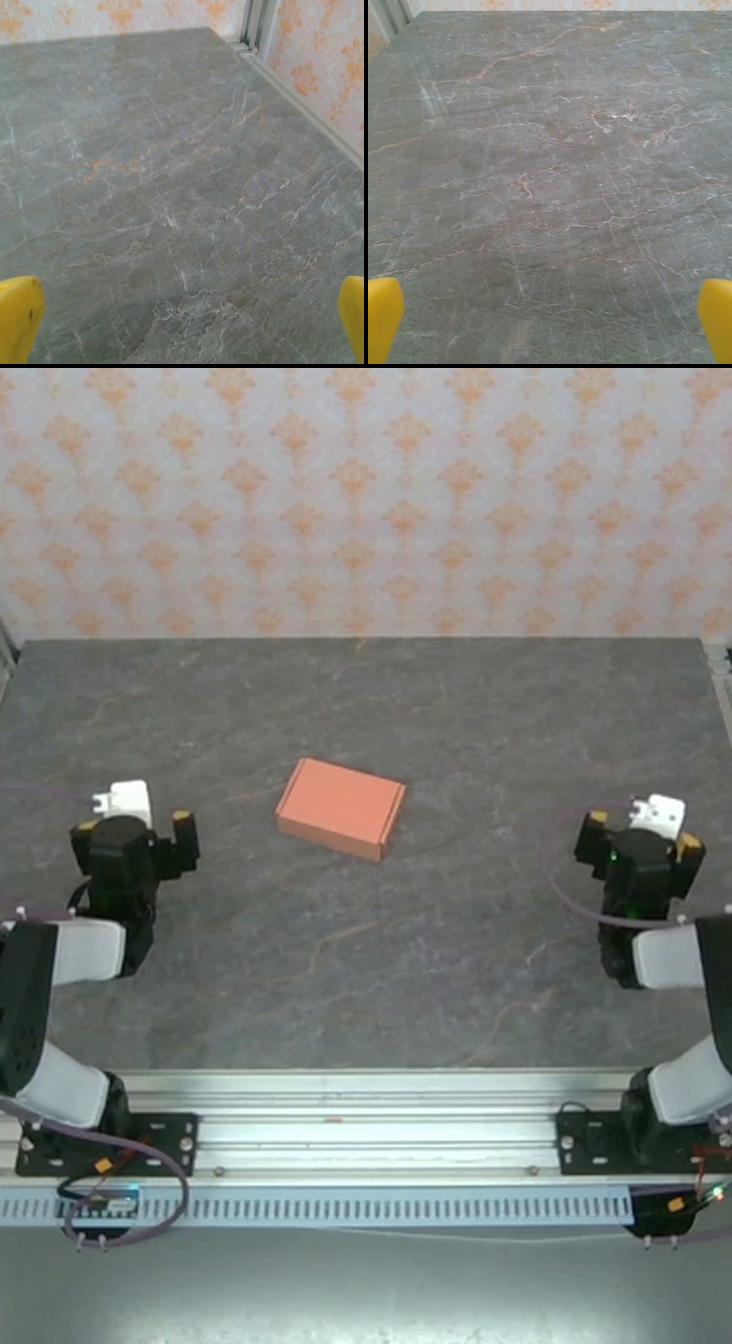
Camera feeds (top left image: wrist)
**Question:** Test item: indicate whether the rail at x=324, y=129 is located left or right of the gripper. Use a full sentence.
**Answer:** To line up with the rail at x=324, y=129, the gripper must shift right.

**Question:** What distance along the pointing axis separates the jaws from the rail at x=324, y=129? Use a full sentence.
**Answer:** The rail at x=324, y=129 lies ahead of the gripper tips, along the gripper axis, by 20.9 cm.

